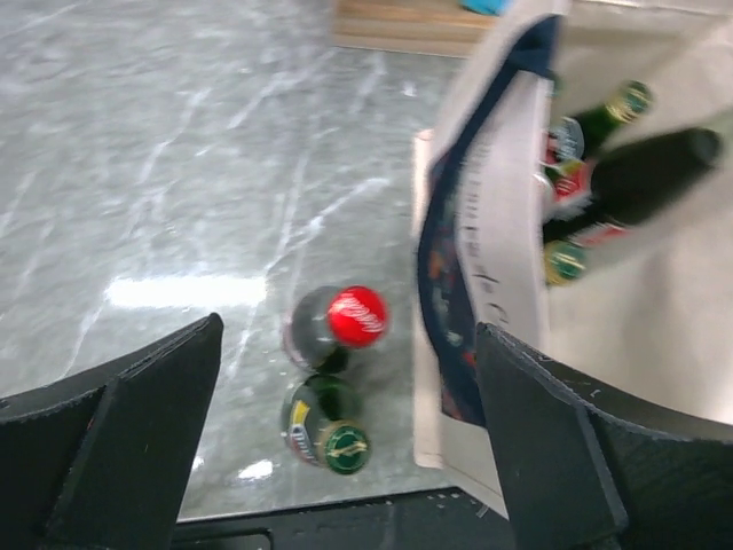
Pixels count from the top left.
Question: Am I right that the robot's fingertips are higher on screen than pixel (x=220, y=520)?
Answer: Yes.

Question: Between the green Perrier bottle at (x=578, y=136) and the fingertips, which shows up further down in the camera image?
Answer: The fingertips are further down in the camera image.

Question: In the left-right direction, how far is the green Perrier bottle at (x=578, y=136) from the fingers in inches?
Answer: Looks like 7.0 inches right.

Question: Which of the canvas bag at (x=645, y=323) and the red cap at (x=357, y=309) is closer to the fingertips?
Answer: It would be the red cap.

